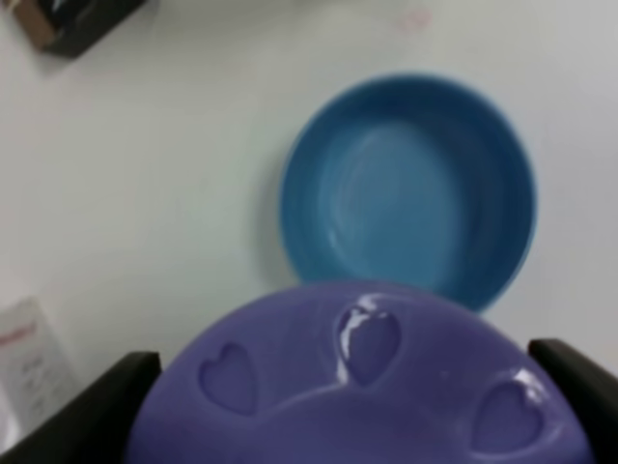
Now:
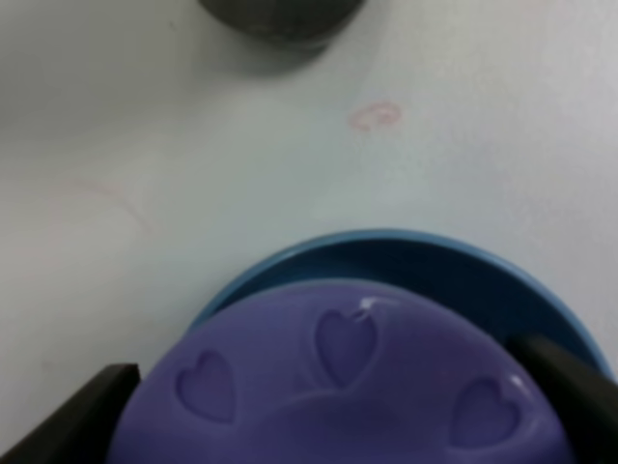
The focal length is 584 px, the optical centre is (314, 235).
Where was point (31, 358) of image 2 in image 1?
[194, 174]
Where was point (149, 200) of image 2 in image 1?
[262, 76]
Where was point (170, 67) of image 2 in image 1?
out of view
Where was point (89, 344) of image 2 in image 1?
[228, 165]
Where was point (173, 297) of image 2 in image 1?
[277, 135]
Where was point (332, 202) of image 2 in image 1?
[372, 73]
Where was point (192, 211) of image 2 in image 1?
[288, 82]
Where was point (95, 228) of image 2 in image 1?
[230, 94]
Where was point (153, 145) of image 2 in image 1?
[264, 41]
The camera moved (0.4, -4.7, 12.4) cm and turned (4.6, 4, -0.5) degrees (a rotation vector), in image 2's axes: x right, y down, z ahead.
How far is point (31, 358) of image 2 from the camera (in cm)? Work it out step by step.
In image 1: (194, 174)
Lens distortion: small
Corrected for the turn = (194, 174) rotated by (-4.6, -4, 0.5) degrees = (152, 219)
Disparity in y = 219 - 358 = -139 px
Pixels from centre = 219 - 235 = -16 px
Depth = (focal length * move down - pixels from centre * move ahead) / disparity = (584 * (-4.7) - (-16) * 12.4) / (-139) = (-2744.8 - (-198.4)) / (-139) = -2546.4 / (-139) = 18.3 cm
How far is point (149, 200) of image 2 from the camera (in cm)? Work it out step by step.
In image 1: (262, 76)
Lens distortion: small
Corrected for the turn = (262, 76) rotated by (-4.6, -4, 0.5) degrees = (223, 124)
Disparity in y = 124 - 200 = -76 px
Pixels from centre = 124 - 235 = -111 px
Depth = (focal length * move down - pixels from centre * move ahead) / disparity = (584 * (-4.7) - (-111) * 12.4) / (-76) = (-2744.8 - (-1376.4)) / (-76) = -1368.4 / (-76) = 18.0 cm
